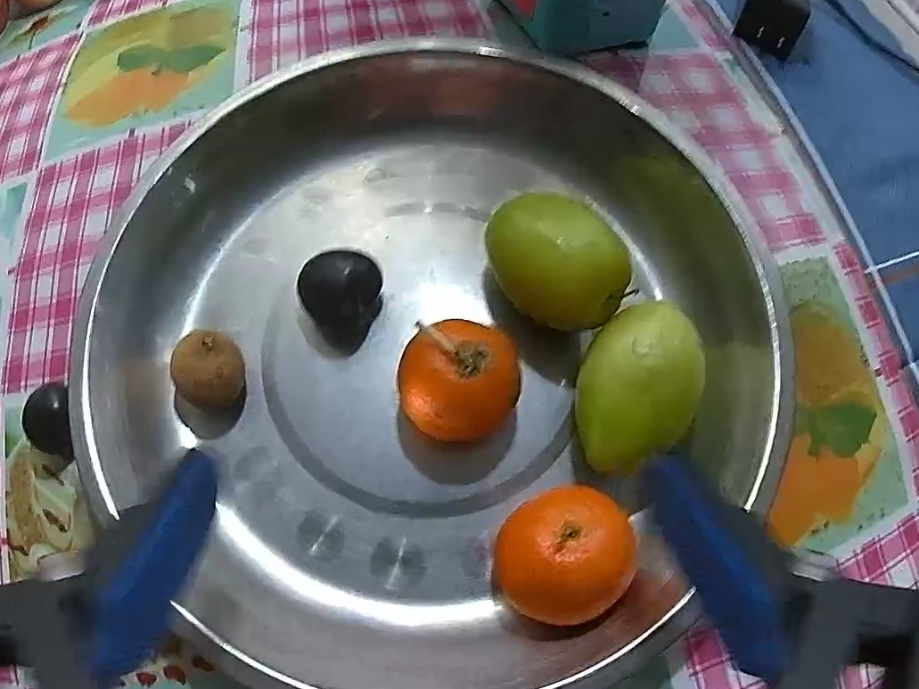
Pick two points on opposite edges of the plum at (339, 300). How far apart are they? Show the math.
True size ≈ 2.8 cm
Opposite edges: (311, 320), (380, 272)
Size in the image = √((380 − 311)² + (320 − 272)²) = 84 px
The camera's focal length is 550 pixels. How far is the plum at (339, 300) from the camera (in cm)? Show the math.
Depth = focal length × true size ÷ size in the image = 550 × 2.8 ÷ 84 = 18.3 cm
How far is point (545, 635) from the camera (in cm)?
13.2
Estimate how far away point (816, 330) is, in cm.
18.1
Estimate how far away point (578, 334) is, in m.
0.185
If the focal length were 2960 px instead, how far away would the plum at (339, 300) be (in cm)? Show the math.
Depth = focal length × true size ÷ size in the image = 2960 × 2.8 ÷ 84 = 98.7 cm
